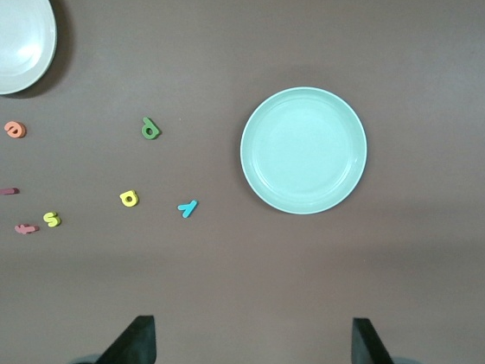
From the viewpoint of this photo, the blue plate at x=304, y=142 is 21.4in away.
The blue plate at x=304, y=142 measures 7.8in across.
